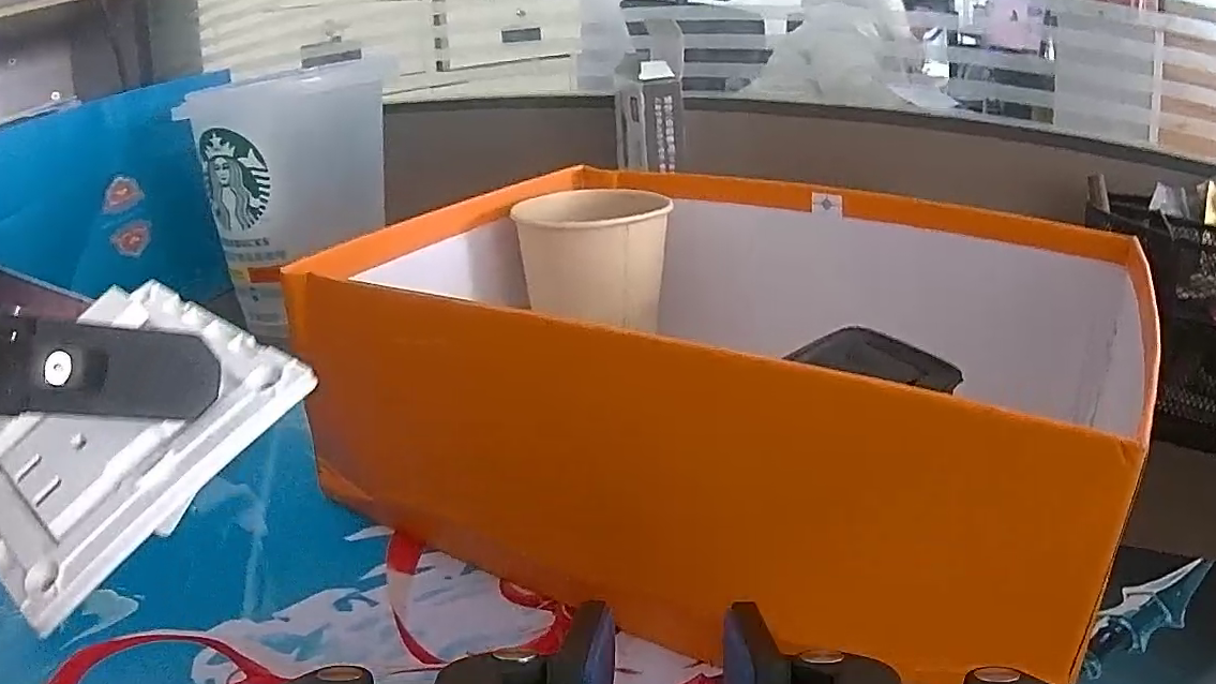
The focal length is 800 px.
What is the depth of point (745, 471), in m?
0.192
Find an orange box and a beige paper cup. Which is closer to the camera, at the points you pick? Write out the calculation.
Orange box: pixel (722, 469), depth ≈ 19.5 cm
Beige paper cup: pixel (591, 253), depth ≈ 34.2 cm
Comparison: 19.5 < 34.2
Answer: orange box
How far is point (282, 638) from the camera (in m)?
0.244
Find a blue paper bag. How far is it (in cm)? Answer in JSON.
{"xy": [70, 201], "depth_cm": 43.1}
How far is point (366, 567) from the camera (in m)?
0.279
